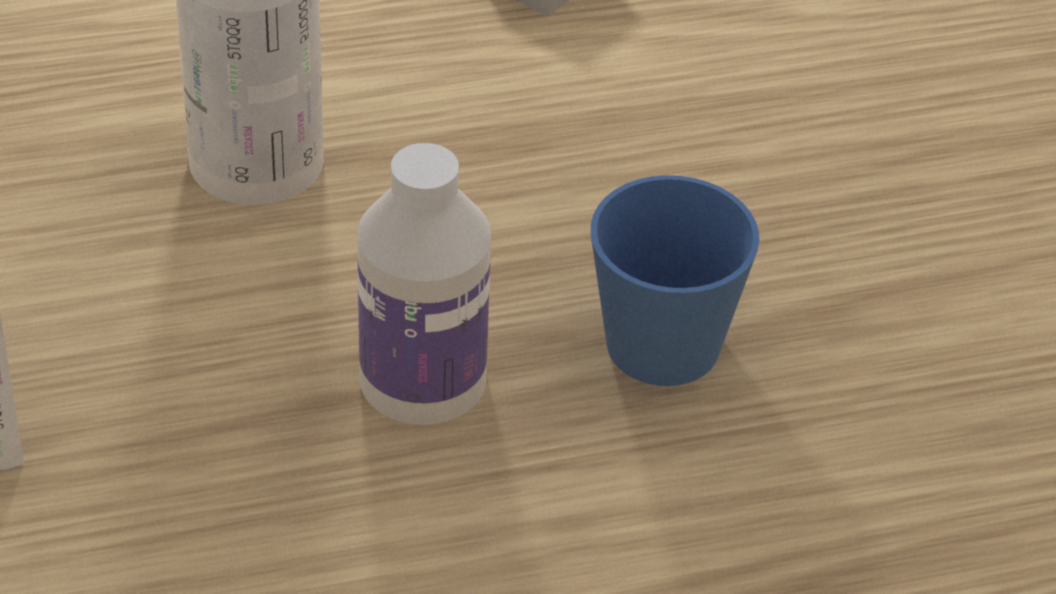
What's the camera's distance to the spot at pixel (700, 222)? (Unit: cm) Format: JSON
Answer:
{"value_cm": 124}
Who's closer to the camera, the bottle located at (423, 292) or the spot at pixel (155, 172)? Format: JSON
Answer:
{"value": "bottle located at (423, 292)"}
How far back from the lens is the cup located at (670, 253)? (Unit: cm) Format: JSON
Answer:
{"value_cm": 126}
